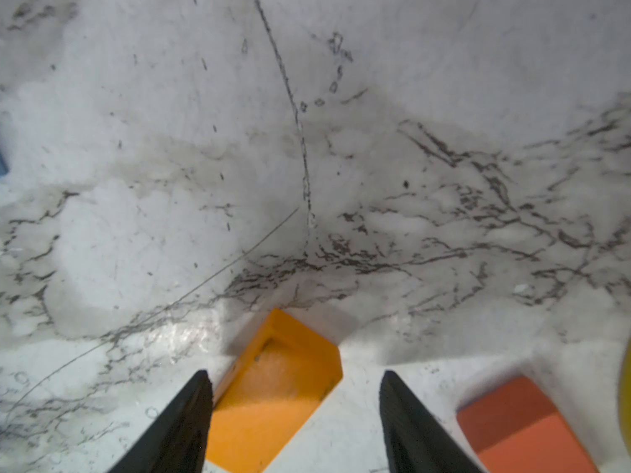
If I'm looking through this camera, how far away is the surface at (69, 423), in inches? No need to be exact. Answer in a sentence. The depth of the surface at (69, 423) is 4 inches.
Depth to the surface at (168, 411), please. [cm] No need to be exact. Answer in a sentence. Looking through the camera, the surface at (168, 411) is about 7 centimeters away.
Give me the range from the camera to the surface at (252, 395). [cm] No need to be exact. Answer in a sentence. The surface at (252, 395) is at a depth of 9 centimeters.
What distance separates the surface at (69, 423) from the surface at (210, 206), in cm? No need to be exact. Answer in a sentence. The straight-line distance between the surface at (69, 423) and the surface at (210, 206) is 11 centimeters.
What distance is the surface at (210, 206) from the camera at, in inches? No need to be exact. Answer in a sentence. Along the camera's viewing axis, the surface at (210, 206) is 3 inches out.
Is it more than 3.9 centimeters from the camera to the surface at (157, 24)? yes
